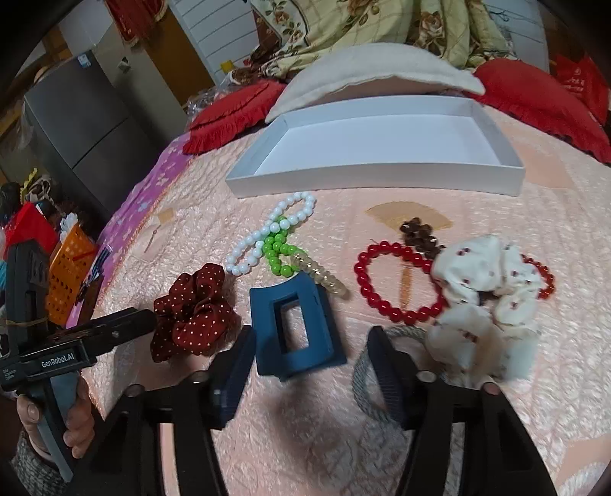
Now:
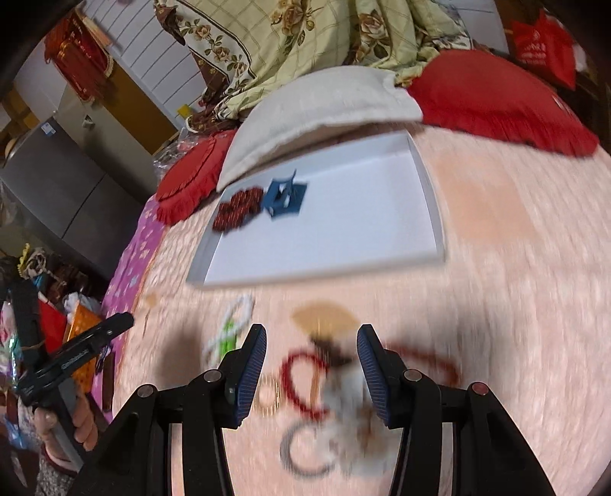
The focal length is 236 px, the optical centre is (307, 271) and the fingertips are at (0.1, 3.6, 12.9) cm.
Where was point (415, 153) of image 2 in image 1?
[482, 114]
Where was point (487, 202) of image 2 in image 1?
[541, 161]
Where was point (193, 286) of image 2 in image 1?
[230, 191]
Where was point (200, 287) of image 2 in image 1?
[240, 191]
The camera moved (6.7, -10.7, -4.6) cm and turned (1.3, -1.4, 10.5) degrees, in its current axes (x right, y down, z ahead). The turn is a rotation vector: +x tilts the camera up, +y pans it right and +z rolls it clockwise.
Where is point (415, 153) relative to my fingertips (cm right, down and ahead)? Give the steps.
Same point in image 1: (482, 114)
Lens distortion: too large to triangulate
Estimated depth ≈ 25.4 cm
Right of the camera ≈ 14.0 cm
Down from the camera ≈ -15.2 cm
Offset = (right, down, depth) − fingertips = (14.0, -15.2, 25.4) − (0.1, 3.6, 12.9) = (13.9, -18.8, 12.5) cm
Would the fingertips close on that exact spot? no
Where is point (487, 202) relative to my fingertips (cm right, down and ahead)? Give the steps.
Same point in image 1: (541, 161)
Lens distortion: too large to triangulate
Estimated depth ≈ 19.7 cm
Right of the camera ≈ 20.0 cm
Down from the camera ≈ -7.7 cm
Offset = (right, down, depth) − fingertips = (20.0, -7.7, 19.7) − (0.1, 3.6, 12.9) = (19.9, -11.3, 6.8) cm
Would the fingertips close on that exact spot? no
